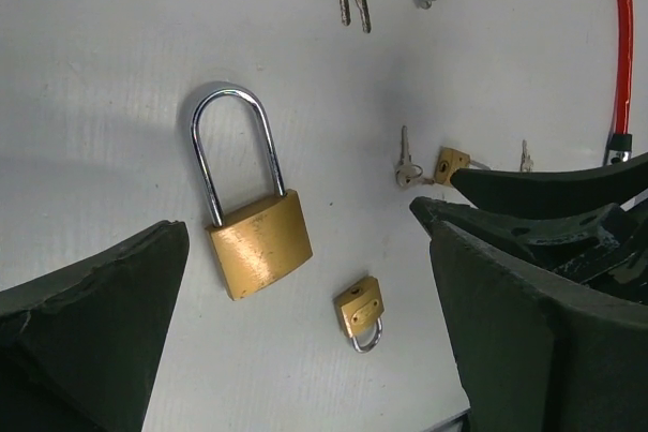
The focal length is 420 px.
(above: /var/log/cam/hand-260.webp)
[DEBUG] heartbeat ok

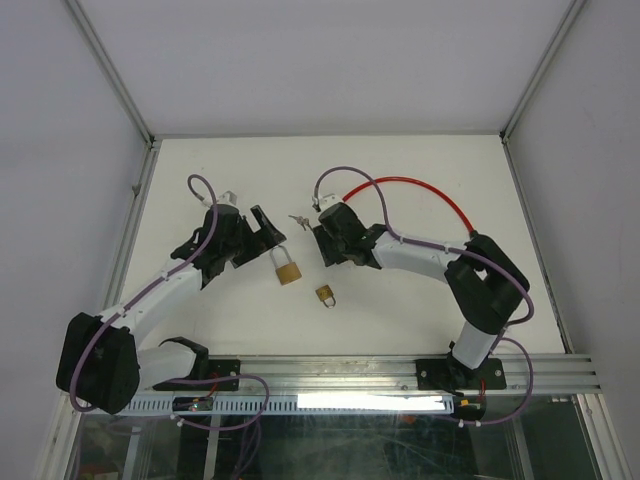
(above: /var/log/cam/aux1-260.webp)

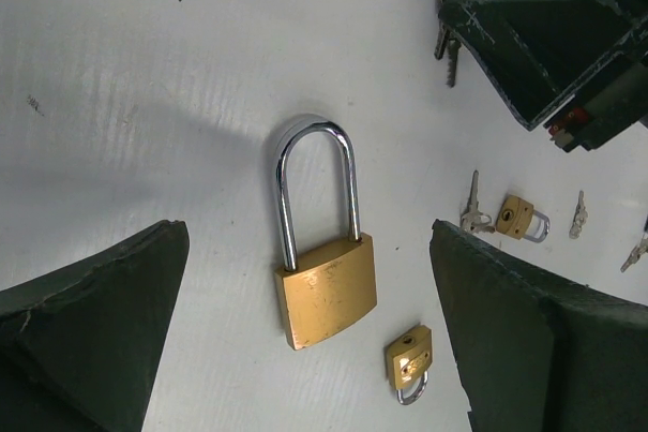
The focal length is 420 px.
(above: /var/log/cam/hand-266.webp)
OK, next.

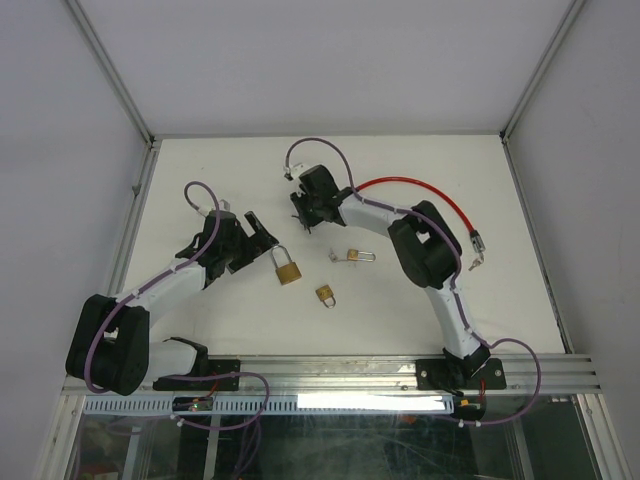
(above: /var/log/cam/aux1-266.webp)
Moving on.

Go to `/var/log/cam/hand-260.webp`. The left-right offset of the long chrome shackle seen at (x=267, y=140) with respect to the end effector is 23mm to the left.
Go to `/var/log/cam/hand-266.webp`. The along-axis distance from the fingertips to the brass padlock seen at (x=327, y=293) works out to 10mm.
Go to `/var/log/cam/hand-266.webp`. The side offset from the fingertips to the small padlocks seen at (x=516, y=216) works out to 155mm to the right.
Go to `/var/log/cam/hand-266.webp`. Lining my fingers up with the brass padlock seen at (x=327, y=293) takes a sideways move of 11mm to the right.
